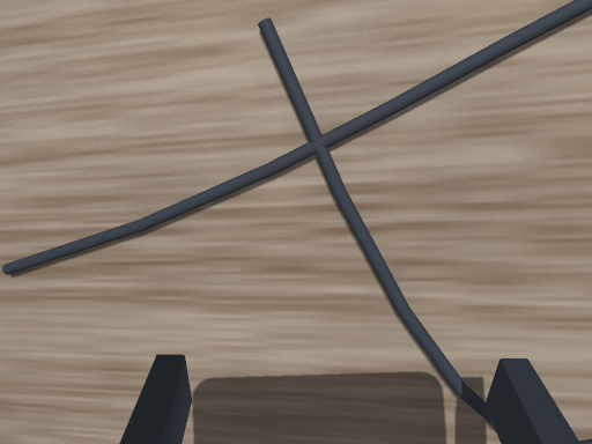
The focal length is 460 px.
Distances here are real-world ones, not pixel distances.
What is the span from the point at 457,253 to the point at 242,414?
0.080 metres

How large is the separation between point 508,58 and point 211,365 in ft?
0.382

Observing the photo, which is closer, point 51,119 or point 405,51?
point 405,51

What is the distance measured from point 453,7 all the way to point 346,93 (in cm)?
3.2

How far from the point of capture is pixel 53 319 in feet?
0.485

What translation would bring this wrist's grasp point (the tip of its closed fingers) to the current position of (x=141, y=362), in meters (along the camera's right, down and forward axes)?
(-0.058, 0.009, 0.044)

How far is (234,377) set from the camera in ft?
0.454

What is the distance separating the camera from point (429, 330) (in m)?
0.124

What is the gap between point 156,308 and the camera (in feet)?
0.458

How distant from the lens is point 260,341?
0.135m

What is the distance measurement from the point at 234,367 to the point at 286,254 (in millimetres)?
39

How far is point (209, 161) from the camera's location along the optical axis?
128mm

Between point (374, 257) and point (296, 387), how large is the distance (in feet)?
0.153

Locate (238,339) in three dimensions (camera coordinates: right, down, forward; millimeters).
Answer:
(-17, 35, 136)

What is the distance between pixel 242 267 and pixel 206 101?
1.87 inches

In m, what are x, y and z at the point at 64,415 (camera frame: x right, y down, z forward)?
(-0.077, 0.065, 0.153)

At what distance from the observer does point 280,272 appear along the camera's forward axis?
0.130m

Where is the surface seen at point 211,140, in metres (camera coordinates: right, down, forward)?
(-0.024, -0.023, 0.127)

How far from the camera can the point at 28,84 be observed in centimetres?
13.5

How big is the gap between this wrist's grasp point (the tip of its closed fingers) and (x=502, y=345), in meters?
0.050

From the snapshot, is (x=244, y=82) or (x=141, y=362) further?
(x=141, y=362)

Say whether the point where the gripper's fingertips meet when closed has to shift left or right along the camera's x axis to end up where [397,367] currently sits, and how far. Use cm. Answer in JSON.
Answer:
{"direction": "right", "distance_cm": 1.9}

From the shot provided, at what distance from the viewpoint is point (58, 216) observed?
5.55 inches
